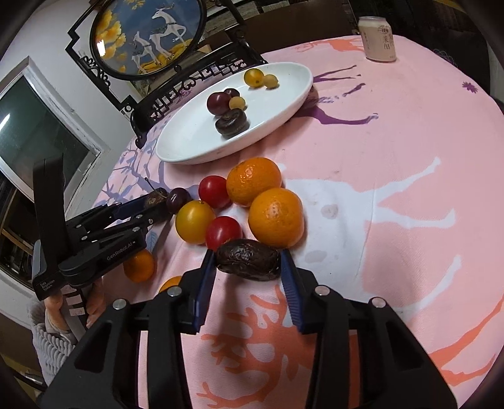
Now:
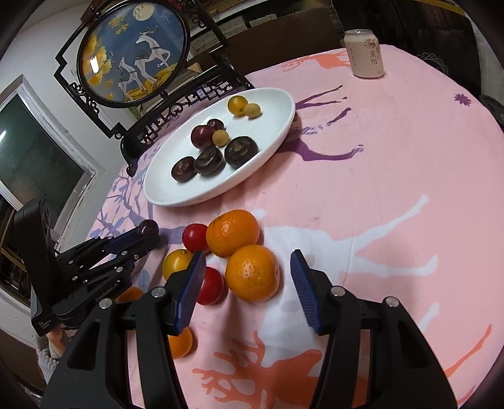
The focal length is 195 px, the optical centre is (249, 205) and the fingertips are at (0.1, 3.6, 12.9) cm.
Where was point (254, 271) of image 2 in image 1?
[283, 207]
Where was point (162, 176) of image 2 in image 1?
[175, 139]
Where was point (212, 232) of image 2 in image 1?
[234, 176]
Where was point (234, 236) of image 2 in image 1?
[259, 178]
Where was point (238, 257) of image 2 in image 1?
[264, 196]
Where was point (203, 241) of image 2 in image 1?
[222, 191]
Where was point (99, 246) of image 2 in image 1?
[106, 212]
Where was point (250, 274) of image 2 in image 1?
[278, 211]
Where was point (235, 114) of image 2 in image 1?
[251, 85]
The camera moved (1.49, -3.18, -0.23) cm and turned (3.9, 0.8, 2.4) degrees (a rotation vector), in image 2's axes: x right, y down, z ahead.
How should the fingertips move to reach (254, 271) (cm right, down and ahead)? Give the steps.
Match in image 1: (283, 207)
Lens distortion: small
Without the rotation = (283, 207) rotated by (-3.9, -0.8, -2.4) degrees = (281, 219)
Disparity in y = 219 - 271 = -52 px
Pixels from centre = 219 - 205 = 14 px
Depth = (focal length * move down - pixels from centre * move ahead) / disparity = (195 * (-3.18) - 14 * (-0.23)) / (-52) = (-620.1 - (-3.22)) / (-52) = -616.88 / (-52) = 11.9 cm
Right of the camera ≈ 0.3 cm
Down from the camera ≈ 4.2 cm
Offset = (right, down, depth) - fingertips = (0.3, 4.2, 11.9) - (0.1, 3.6, 12.9) = (0.2, 0.6, -1.0) cm
If I closed now, would that point be between the fingertips? yes
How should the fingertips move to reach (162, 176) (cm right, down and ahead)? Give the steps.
Match in image 1: (175, 139)
Lens distortion: too large to triangulate
Depth by eye ≈ 29.9 cm
Right of the camera ≈ -14.6 cm
Down from the camera ≈ -4.9 cm
Offset = (right, down, depth) - fingertips = (-14.6, -4.9, 29.9) - (0.1, 3.6, 12.9) = (-14.7, -8.5, 17.0) cm
If I closed now, would that point be between the fingertips? no
